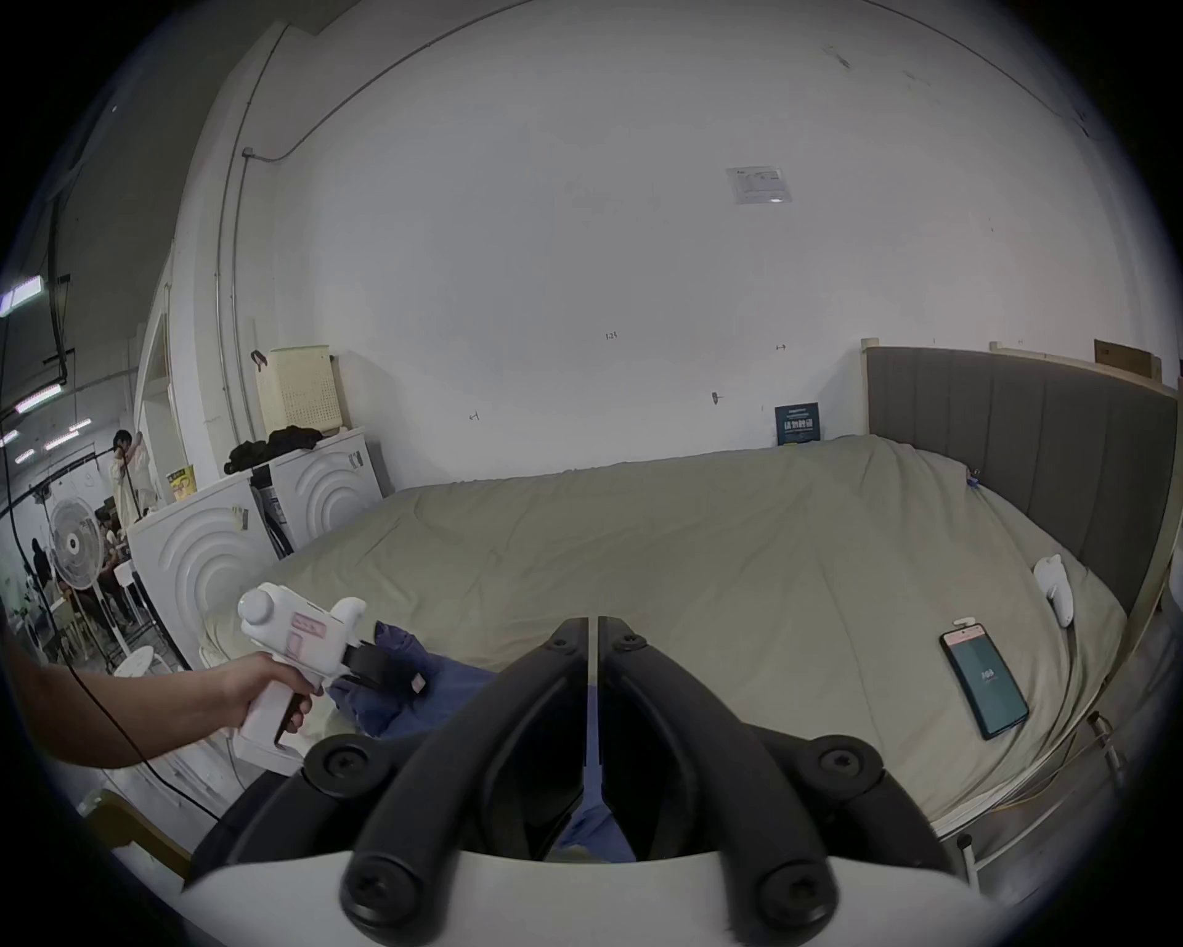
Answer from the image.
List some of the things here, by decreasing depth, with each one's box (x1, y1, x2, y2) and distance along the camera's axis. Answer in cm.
- white washing machine: [269, 428, 382, 550]; 117.7 cm
- dark blue book: [775, 403, 821, 445]; 115.8 cm

